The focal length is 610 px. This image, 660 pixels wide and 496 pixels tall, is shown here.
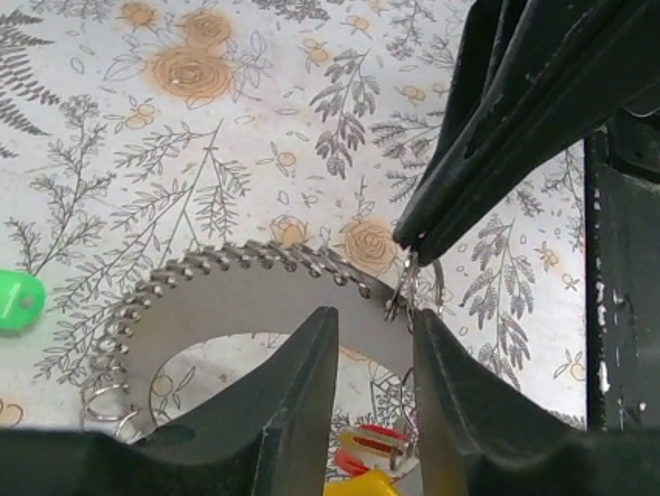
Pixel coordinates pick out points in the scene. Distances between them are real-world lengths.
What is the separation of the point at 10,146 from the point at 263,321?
0.583ft

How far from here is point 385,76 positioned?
1.198 feet

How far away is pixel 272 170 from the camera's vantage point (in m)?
0.308

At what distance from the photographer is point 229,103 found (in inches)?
12.93

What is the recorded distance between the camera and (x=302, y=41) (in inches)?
14.55

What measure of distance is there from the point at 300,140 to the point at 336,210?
48mm

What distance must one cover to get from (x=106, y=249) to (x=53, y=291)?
27 mm

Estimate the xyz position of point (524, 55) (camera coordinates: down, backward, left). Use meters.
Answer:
(-0.038, -0.117, -0.039)

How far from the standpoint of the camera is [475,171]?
0.422 feet

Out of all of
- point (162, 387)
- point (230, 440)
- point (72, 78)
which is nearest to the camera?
point (230, 440)

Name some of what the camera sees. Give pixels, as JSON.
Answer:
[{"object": "keyring", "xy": [267, 255]}, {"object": "red tag", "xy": [371, 443]}]

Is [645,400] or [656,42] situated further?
[645,400]

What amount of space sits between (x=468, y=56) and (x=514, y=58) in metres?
0.047

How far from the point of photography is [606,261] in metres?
0.312

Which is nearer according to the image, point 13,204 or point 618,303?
point 13,204

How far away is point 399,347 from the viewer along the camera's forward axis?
17.5cm

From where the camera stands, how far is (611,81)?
0.374 feet

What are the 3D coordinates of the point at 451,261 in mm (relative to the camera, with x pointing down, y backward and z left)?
(7, -295, -60)
